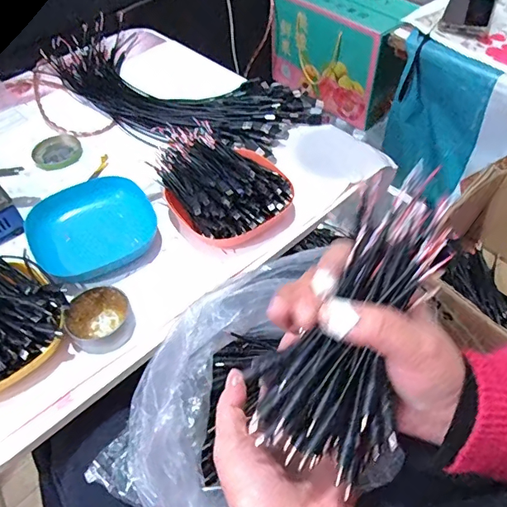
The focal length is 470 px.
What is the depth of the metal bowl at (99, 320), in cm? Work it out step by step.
Edge pixels: (63, 320), (135, 320)
Real span ≈ 7.2 cm
Span in pixels = 135 − 63 = 72 px
Distance from the camera = focal length × real span ÷ span in pixels = 470 × 7.2 ÷ 72 = 47.0 cm
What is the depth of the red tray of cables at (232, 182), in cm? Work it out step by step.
Edge pixels: (170, 141), (264, 225)
Real span ≈ 15.1 cm
Span in pixels = √((264 − 170)² + (225 − 141)²) = 126 px
Distance from the camera = focal length × real span ÷ span in pixels = 470 × 15.1 ÷ 126 = 56.3 cm
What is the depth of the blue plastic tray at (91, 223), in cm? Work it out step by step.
Edge pixels: (33, 256), (152, 205)
Real span ≈ 15.3 cm
Span in pixels = √((152 − 33)² + (256 − 205)²) = 129 px
Distance from the camera = focal length × real span ÷ span in pixels = 470 × 15.3 ÷ 129 = 55.7 cm
